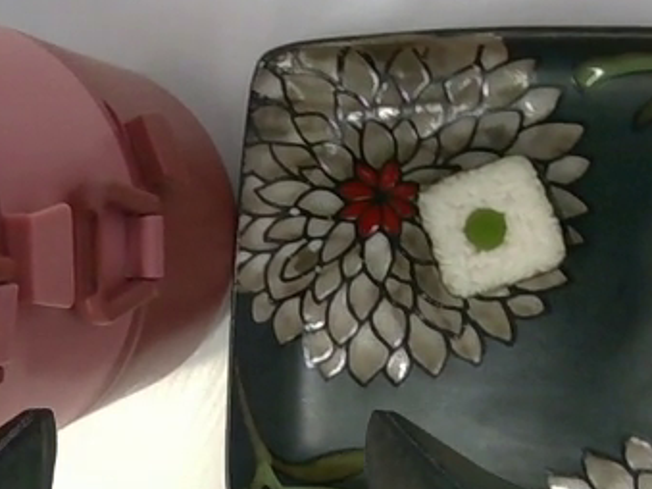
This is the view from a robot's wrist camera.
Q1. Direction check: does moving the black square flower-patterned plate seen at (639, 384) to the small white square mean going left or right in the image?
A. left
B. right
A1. A

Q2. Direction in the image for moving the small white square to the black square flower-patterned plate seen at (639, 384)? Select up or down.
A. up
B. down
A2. B

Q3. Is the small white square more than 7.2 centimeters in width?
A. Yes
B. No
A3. B

